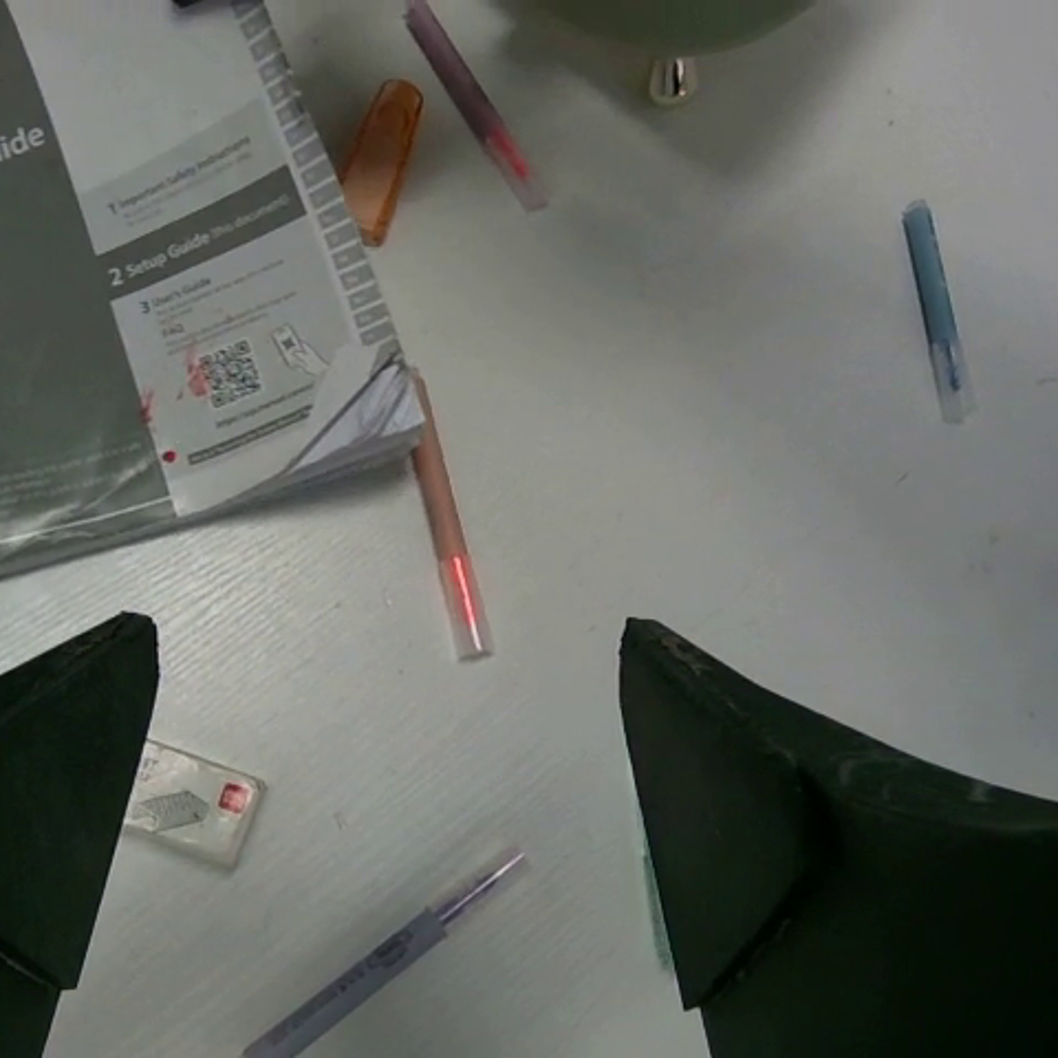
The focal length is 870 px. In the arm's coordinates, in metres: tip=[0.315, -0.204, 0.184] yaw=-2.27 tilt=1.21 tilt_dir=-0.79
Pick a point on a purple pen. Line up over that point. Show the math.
Purple pen: pixel (483, 120)
Where the gripper would land: (290, 731)
Offset right in the image ≈ 0.076 m
Offset up in the image ≈ 0.282 m
Image right, in the arm's axes = (cos(yaw), sin(yaw)) = (cos(-2.27), sin(-2.27)) = (-0.644, -0.765)
Image up, in the arm's axes = (-sin(yaw), cos(yaw)) = (0.765, -0.644)
Move = offset right · image right + offset up · image up = 0.076 · (-0.644, -0.765) + 0.282 · (0.765, -0.644) = (0.167, -0.240) m
New position = tip + move = (0.315, -0.204) + (0.167, -0.240) = (0.482, -0.444) m
Distance to move = √(0.167² + (-0.240)²) = 0.292 m
Already lined up (within 0.02 m)? 0.292 ≥ 0.02, so no
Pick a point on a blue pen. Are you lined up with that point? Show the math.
Blue pen: pixel (948, 362)
Where the gripper would land: (290, 731)
Offset right in the image ≈ 0.312 m
Offset up in the image ≈ 0.183 m
Image right, in the arm's axes = (cos(yaw), sin(yaw)) = (cos(-2.27), sin(-2.27)) = (-0.644, -0.765)
Image up, in the arm's axes = (-sin(yaw), cos(yaw)) = (0.765, -0.644)
Move = offset right · image right + offset up · image up = 0.312 · (-0.644, -0.765) + 0.183 · (0.765, -0.644) = (-0.061, -0.357) m
New position = tip + move = (0.315, -0.204) + (-0.061, -0.357) = (0.254, -0.561) m
Distance to move = √((-0.061)² + (-0.357)²) = 0.362 m
Lined up (within 0.02 m)? 0.362 ≥ 0.02, so no
